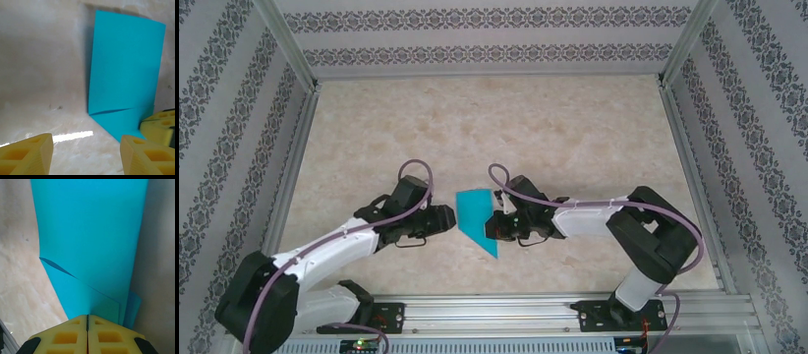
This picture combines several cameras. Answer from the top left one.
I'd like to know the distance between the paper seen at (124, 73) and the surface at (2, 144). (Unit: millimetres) 136 millimetres
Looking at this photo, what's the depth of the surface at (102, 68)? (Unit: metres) It's about 0.151 metres away.
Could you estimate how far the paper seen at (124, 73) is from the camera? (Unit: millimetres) The camera is 162 millimetres from the paper seen at (124, 73).
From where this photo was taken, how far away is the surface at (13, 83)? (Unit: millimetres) Approximately 113 millimetres.
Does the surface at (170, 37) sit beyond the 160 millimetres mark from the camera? yes
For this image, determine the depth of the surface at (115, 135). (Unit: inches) Somewhere near 6.8 inches.
